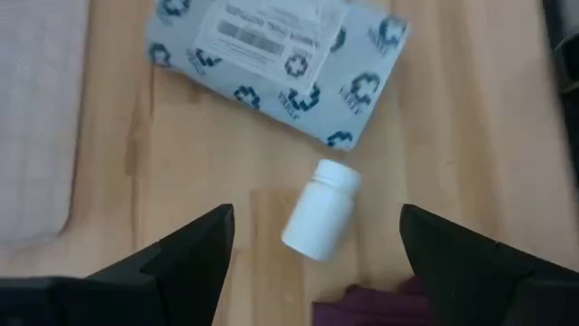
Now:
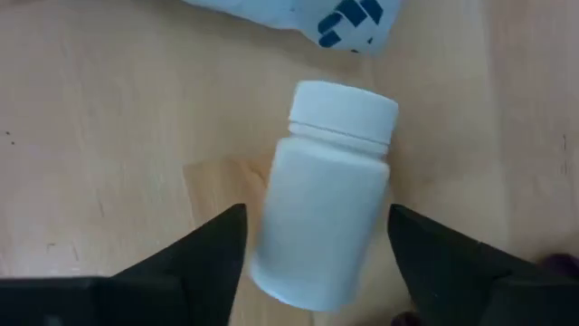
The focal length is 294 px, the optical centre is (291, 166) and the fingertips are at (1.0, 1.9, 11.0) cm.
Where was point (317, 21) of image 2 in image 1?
[327, 136]
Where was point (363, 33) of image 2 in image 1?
[345, 143]
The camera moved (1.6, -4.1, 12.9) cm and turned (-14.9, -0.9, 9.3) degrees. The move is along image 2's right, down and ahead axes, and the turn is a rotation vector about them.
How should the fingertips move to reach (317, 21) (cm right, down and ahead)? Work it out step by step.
Match in image 1: (327, 136)
Lens distortion: small, but there's too little parallax to triangulate reliably
Depth ≈ 10.5 cm
Right of the camera = (x - centre x) · depth / focal length = (317 - 291) · 10.5 / 294 = 0.9 cm
Down from the camera = (y - centre y) · depth / focal length = (21 - 166) · 10.5 / 294 = -5.2 cm
Offset = (right, down, depth) - fingertips = (0.9, -5.2, 10.5) - (1.0, 1.9, 11.0) = (-0.1, -7.1, -0.5) cm
Between the fingers? no
